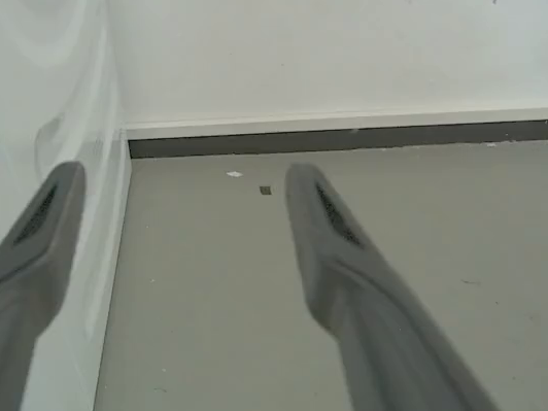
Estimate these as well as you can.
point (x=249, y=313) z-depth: 65 centimetres
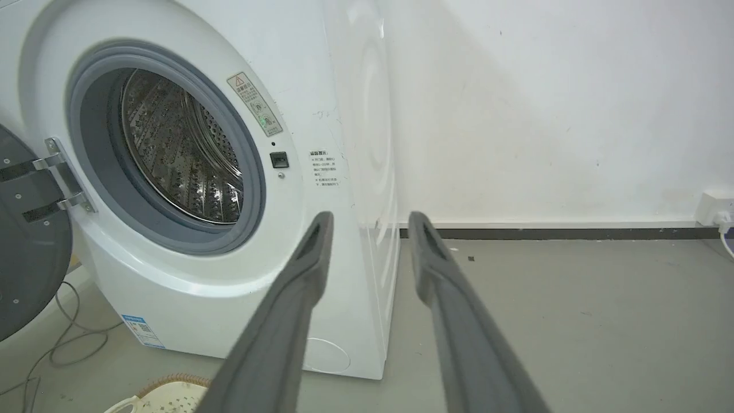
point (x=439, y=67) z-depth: 73 centimetres
